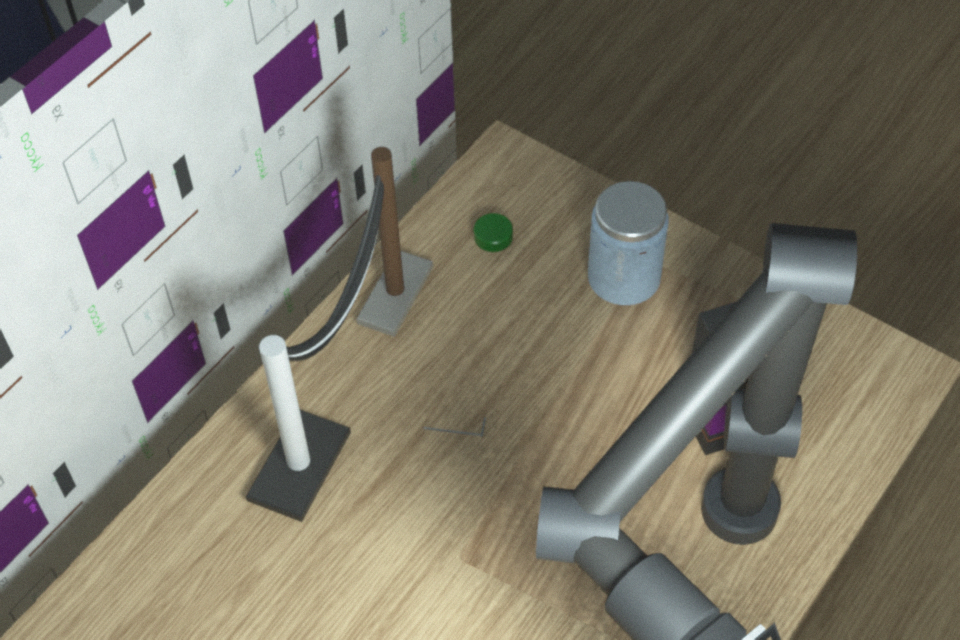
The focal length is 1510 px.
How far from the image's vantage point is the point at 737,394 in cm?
151.4

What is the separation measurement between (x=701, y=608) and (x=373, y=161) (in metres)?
0.64

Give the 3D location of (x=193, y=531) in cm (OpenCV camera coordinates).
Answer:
(-31.8, 23.5, 168.2)

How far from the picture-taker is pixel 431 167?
2124 mm

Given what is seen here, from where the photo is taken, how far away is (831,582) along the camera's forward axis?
233.7cm

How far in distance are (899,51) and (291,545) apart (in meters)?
1.85

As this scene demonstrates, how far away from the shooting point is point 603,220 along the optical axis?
1.75m

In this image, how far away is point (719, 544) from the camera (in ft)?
5.46

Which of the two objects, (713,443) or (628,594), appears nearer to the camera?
(628,594)

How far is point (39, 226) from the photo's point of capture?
1.46 m

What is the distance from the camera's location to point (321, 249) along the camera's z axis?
1968 millimetres

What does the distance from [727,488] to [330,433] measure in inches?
17.88

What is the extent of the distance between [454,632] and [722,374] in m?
0.49

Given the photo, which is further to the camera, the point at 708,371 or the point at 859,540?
the point at 859,540

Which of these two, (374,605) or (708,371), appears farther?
(374,605)

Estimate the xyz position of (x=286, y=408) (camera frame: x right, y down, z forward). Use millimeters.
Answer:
(-205, 94, 1600)

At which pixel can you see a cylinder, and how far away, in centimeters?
(493, 232), 189.4 centimeters

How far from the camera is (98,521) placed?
1.83m
